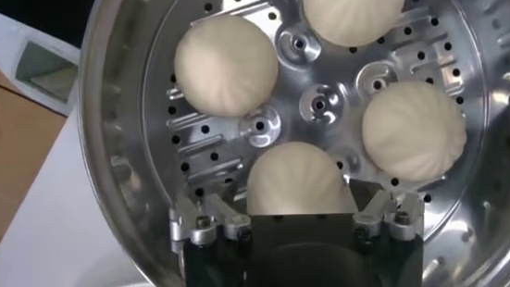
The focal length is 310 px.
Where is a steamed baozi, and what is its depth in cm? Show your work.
Position in the image: (296, 182)
Edge pixels: (248, 179), (343, 177)
Apparent size = √((343 - 248)² + (179 - 177)²) = 95 px
True size ≈ 7.4 cm
Distance from the camera = focal length × true size / apparent size = 310 × 7.4 / 95 = 24.1 cm
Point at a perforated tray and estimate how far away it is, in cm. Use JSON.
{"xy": [321, 99], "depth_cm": 25.0}
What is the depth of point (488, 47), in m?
0.240
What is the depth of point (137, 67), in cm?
22.5
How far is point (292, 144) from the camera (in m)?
0.241
